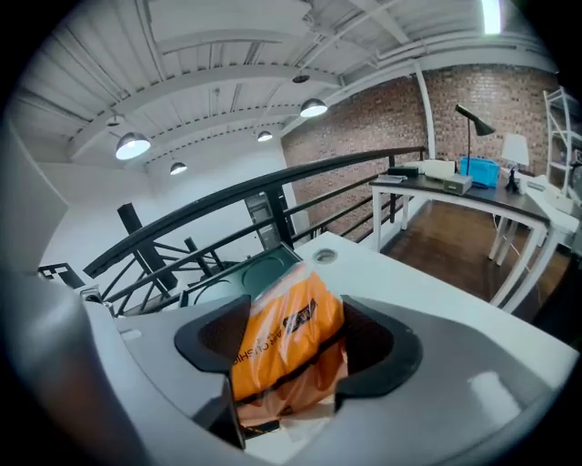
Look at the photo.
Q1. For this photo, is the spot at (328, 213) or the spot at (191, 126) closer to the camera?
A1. The spot at (191, 126)

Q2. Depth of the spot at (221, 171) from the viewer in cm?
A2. 485 cm

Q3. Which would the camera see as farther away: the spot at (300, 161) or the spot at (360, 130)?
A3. The spot at (300, 161)

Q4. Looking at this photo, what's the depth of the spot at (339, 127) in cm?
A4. 314 cm

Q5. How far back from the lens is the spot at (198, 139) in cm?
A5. 385 cm

